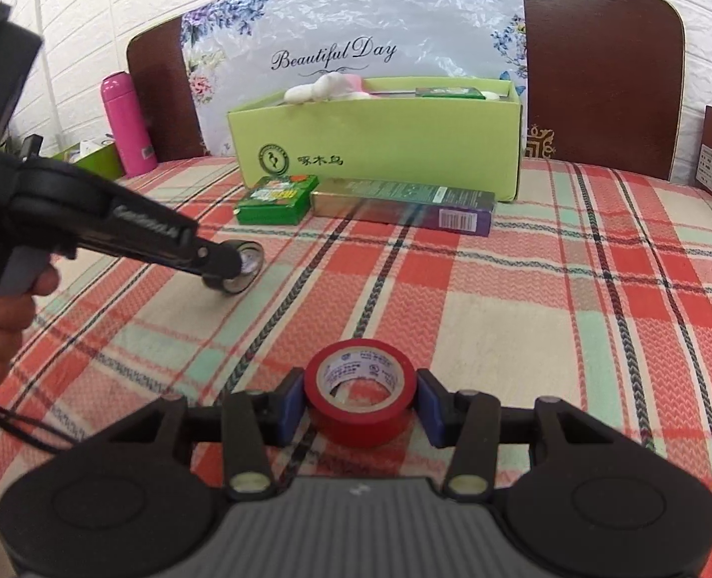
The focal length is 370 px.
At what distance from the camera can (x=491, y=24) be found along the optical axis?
31.9 centimetres

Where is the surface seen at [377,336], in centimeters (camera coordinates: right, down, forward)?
(1.1, 2.5, 19.5)

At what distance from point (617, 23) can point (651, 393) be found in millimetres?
400

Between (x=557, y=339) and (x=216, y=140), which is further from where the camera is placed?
(x=216, y=140)

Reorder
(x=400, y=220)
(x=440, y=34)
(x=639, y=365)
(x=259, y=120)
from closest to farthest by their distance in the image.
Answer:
(x=639, y=365) < (x=400, y=220) < (x=259, y=120) < (x=440, y=34)

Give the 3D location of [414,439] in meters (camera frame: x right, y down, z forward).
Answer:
(0.024, 0.063, 0.145)

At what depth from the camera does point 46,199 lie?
8.7cm

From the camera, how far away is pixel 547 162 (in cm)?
36.1

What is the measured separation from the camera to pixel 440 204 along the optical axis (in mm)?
261

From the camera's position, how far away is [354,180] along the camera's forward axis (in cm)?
30.7

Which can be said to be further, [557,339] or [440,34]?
[440,34]

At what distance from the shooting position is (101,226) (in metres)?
0.10

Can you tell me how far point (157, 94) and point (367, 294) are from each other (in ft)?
1.86

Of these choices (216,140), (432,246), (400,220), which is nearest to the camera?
(432,246)

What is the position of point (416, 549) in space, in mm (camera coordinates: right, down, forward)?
(8, 37, 42)

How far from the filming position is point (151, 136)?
1.878 feet

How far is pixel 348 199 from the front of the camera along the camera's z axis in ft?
0.94

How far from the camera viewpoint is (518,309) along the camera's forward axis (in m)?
0.20

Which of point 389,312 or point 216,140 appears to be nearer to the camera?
point 389,312

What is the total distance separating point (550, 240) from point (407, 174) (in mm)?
133

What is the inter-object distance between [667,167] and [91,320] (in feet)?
2.07

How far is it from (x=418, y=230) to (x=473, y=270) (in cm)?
6.1

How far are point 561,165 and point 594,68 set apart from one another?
133mm
